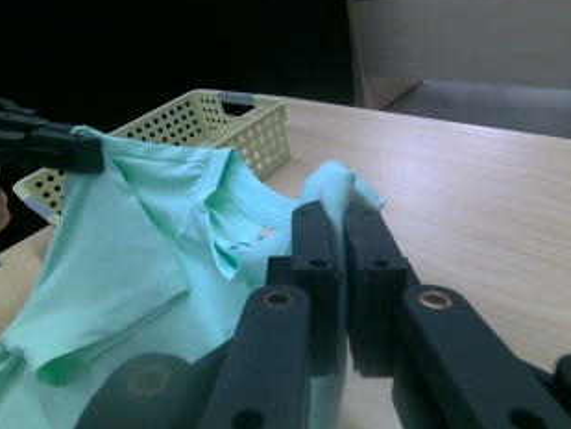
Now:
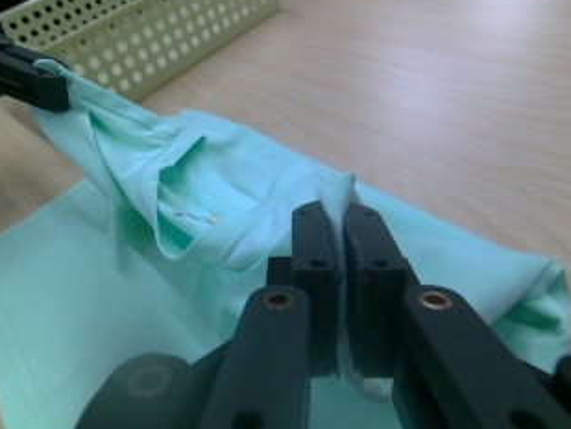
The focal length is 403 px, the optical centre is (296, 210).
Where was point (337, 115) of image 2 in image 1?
hidden
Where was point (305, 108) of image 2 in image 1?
hidden
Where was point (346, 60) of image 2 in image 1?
hidden
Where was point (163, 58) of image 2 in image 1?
hidden
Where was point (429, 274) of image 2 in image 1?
out of view
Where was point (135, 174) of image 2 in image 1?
hidden
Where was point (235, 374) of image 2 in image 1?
on the gripper
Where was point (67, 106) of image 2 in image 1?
moved
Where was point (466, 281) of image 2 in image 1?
out of view
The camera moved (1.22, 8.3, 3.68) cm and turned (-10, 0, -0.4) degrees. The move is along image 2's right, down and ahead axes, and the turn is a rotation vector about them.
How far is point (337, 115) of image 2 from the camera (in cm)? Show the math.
Match in image 1: hidden, so can't triangulate
Depth ≈ 30.4 cm
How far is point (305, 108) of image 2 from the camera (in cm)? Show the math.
Match in image 1: hidden, so can't triangulate
Depth ≈ 32.1 cm
